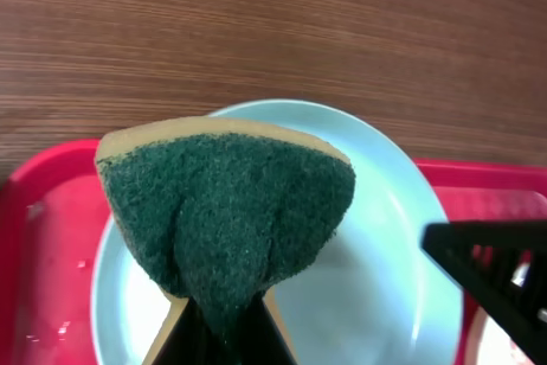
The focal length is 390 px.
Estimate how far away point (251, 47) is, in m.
0.25
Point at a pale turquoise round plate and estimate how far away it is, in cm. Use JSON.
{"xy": [371, 305], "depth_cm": 22.1}
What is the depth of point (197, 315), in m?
0.08
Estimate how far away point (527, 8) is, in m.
0.35
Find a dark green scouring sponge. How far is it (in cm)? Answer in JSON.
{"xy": [229, 189], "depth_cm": 7.8}
